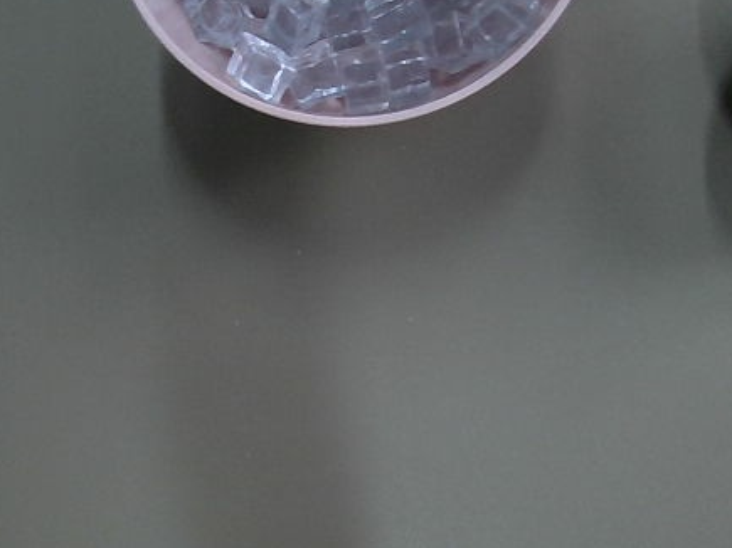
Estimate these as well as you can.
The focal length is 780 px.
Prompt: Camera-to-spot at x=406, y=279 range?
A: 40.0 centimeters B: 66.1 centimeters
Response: A

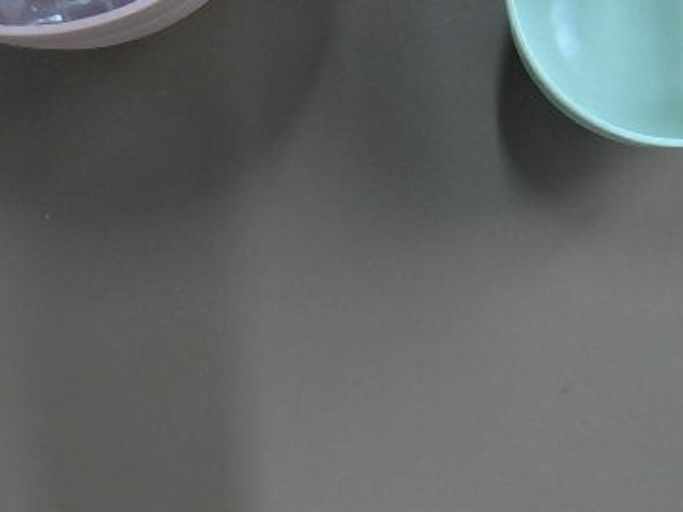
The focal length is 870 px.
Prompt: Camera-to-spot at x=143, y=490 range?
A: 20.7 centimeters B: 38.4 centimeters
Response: B

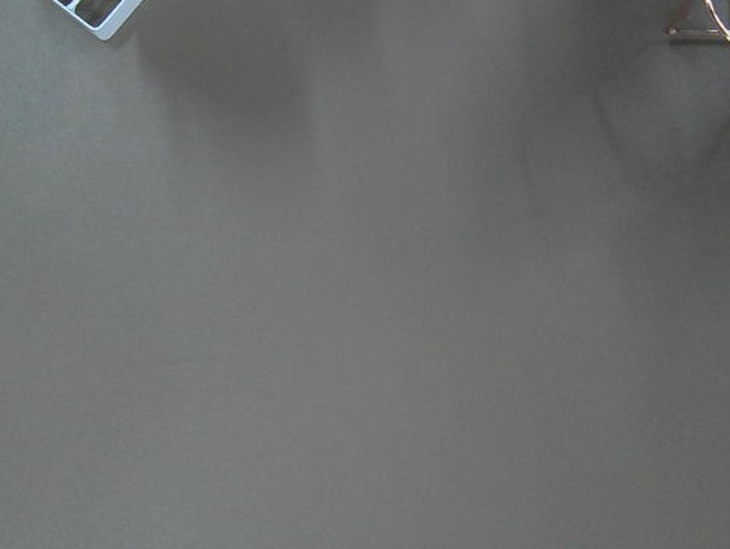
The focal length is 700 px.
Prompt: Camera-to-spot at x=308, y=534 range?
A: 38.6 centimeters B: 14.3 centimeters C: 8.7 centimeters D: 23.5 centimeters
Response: A

